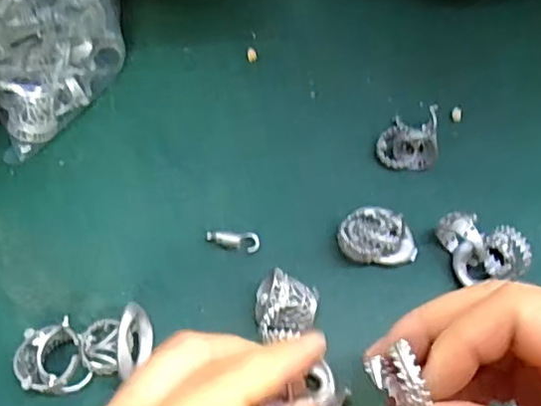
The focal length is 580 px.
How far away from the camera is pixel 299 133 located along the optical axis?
32.2 centimetres

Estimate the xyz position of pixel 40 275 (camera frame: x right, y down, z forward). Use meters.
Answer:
(-0.110, 0.034, 0.282)

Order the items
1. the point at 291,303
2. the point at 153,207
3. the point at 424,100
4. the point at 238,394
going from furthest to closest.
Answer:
the point at 424,100, the point at 153,207, the point at 291,303, the point at 238,394

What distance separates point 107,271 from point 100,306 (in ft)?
0.058

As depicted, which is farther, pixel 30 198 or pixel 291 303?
pixel 30 198

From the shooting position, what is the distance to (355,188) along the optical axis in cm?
30.9

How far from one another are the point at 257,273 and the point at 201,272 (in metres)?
0.027

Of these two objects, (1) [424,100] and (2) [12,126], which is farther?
(1) [424,100]

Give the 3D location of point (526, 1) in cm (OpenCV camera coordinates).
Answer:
(17.0, -13.4, 38.1)

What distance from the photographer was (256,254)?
0.944ft

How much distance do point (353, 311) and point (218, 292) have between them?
66 millimetres

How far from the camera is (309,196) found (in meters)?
0.305

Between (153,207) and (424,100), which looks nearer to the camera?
(153,207)

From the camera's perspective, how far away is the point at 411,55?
0.354 m

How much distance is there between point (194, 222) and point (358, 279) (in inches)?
3.41

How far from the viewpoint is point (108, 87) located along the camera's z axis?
0.332 meters

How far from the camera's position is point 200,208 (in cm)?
29.8

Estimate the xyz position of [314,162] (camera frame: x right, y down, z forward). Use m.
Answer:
(0.024, -0.022, 0.314)

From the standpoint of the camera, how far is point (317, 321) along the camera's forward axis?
272 millimetres

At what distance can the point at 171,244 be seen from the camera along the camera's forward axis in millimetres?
291

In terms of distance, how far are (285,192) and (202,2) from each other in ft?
0.468

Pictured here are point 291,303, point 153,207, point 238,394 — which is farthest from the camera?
point 153,207

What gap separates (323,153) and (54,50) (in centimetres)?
14.7
